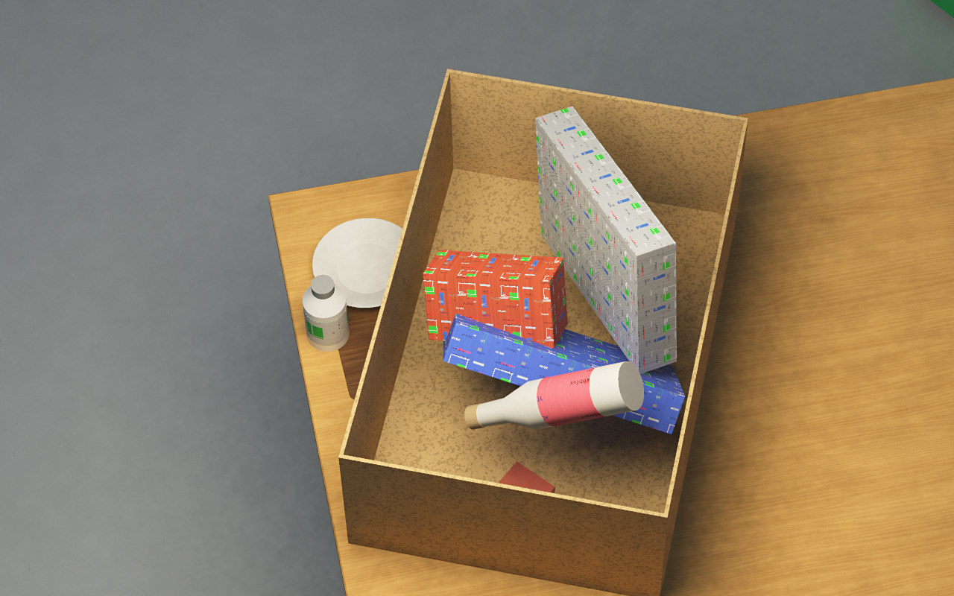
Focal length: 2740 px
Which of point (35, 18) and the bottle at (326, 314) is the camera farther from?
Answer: point (35, 18)
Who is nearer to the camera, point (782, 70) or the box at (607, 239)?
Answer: box at (607, 239)
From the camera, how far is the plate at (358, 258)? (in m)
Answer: 3.70
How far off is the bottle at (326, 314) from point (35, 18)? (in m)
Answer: 1.56
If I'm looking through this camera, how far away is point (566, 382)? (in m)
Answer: 3.29
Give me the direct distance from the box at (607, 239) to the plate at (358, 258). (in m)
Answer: 0.47
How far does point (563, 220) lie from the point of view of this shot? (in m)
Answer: 3.50
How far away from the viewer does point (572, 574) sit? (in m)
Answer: 3.41
